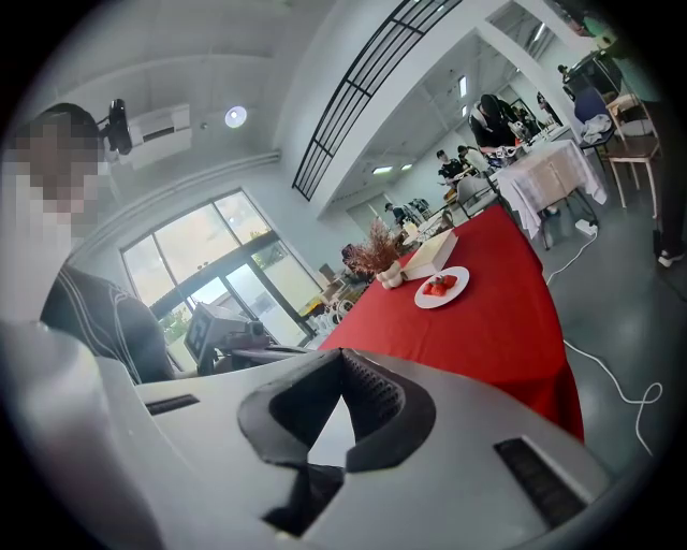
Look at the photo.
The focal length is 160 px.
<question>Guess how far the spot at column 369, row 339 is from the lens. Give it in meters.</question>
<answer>0.428 m.</answer>
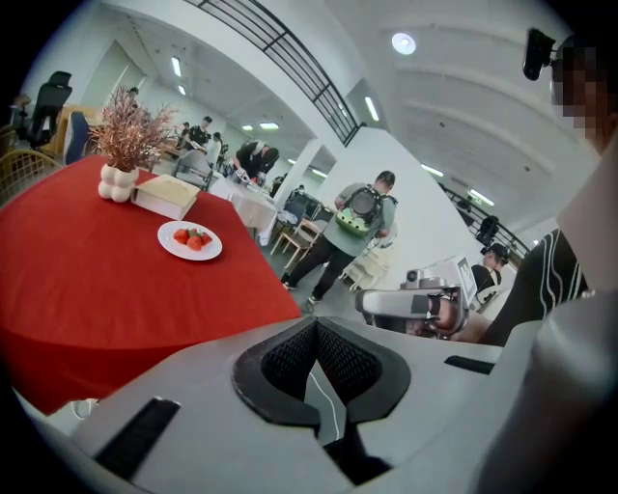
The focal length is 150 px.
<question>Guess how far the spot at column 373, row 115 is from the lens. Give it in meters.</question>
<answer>3.170 m.</answer>
